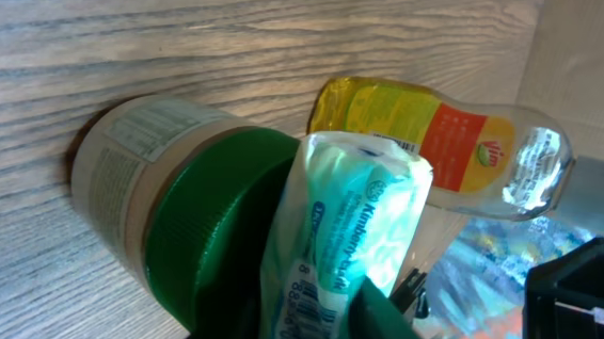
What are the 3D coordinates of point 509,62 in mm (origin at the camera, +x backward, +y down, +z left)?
(-579, -183, -354)

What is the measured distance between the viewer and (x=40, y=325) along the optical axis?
0.459ft

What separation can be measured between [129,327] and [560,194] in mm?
214

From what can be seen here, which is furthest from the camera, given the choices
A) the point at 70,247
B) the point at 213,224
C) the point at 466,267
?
the point at 466,267

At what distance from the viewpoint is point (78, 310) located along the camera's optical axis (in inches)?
5.92

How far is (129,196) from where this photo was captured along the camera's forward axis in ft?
0.326

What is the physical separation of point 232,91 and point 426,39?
223 mm

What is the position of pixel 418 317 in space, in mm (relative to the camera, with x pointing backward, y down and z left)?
(-522, 223, -177)

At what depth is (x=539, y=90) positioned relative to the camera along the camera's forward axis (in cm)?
68.1

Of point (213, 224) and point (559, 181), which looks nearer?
point (213, 224)

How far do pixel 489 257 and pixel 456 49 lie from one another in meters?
0.702

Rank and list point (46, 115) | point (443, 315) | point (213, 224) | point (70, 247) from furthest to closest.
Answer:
point (443, 315)
point (70, 247)
point (46, 115)
point (213, 224)

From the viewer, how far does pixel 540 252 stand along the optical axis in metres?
0.809

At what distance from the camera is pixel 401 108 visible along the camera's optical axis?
194 mm

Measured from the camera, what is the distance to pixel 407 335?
2.41 inches

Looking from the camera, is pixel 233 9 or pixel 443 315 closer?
pixel 233 9

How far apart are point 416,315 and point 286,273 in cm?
50.2

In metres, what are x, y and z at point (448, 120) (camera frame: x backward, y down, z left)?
(-0.179, -0.025, -0.076)

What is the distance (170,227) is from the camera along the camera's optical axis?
0.088 meters

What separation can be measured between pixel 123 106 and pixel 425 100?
149 mm

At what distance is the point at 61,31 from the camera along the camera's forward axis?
0.114 meters

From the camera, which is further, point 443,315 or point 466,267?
point 443,315

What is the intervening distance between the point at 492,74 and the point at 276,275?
56.1 cm
